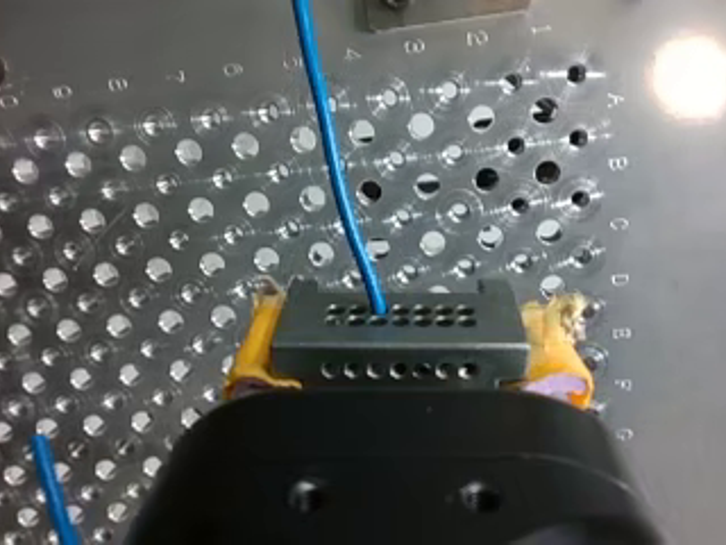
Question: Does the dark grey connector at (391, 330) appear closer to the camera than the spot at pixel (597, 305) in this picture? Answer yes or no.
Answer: Yes

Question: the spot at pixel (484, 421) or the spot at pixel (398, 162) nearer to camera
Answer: spot at pixel (484, 421)

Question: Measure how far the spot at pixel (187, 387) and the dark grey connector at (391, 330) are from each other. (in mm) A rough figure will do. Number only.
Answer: 169

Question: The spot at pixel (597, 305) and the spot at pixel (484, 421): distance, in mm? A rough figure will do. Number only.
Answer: 169

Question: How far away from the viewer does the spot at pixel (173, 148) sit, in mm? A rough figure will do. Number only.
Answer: 239

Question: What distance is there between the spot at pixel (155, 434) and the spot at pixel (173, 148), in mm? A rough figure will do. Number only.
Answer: 113

